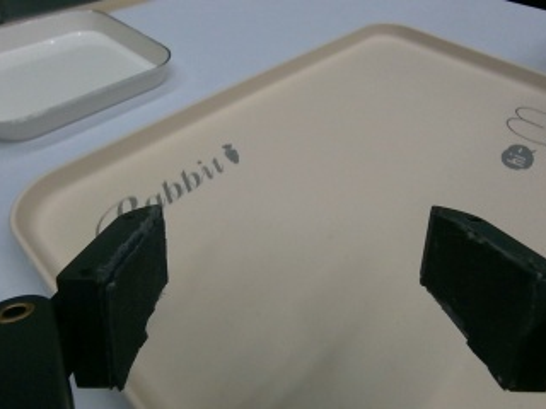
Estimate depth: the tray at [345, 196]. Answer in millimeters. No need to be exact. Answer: 219 millimetres.
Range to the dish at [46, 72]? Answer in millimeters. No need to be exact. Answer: 307 millimetres.
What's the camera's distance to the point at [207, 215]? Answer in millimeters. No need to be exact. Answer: 204 millimetres.
